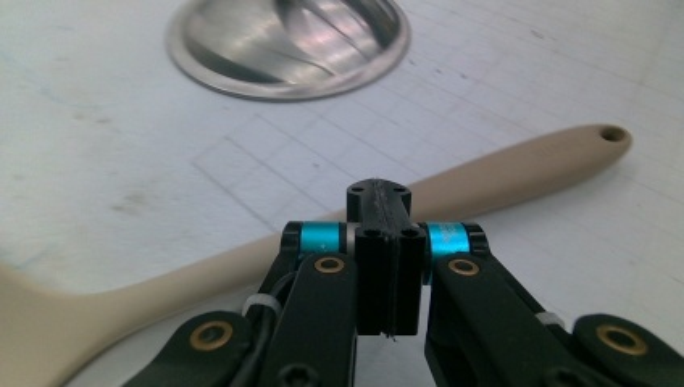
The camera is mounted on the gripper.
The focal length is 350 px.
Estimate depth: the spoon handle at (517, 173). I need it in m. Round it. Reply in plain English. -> The spoon handle at (517, 173) appears at a camera distance of 0.14m.
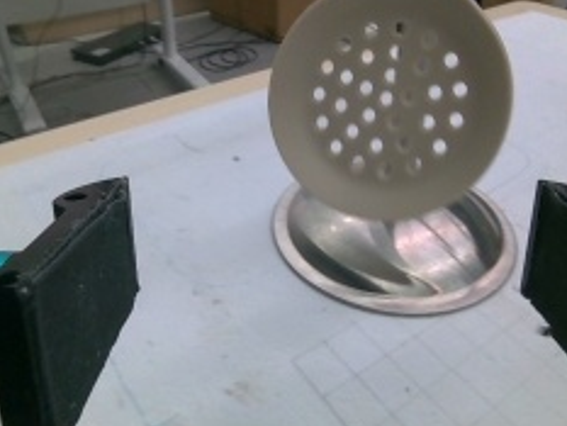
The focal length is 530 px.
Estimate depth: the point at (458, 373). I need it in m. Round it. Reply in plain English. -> The point at (458, 373) appears at a camera distance of 0.25m.
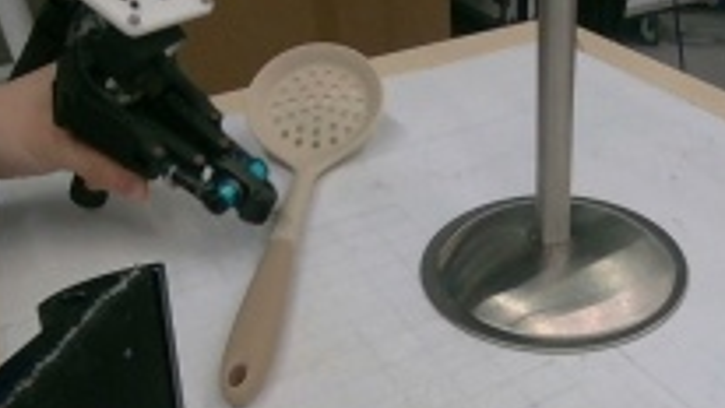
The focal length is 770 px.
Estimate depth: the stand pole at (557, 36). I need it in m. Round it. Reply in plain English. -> The stand pole at (557, 36) appears at a camera distance of 0.35m.
